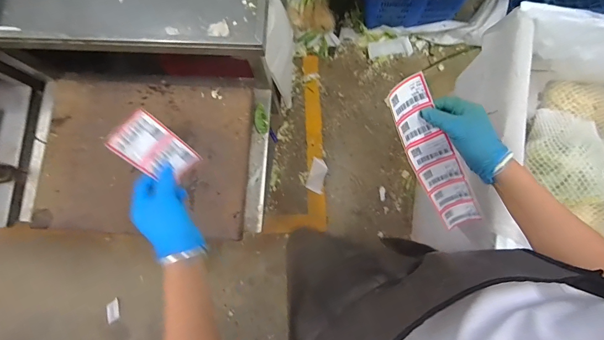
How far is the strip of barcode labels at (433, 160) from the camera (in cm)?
54.3
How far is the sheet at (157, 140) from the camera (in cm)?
46.1
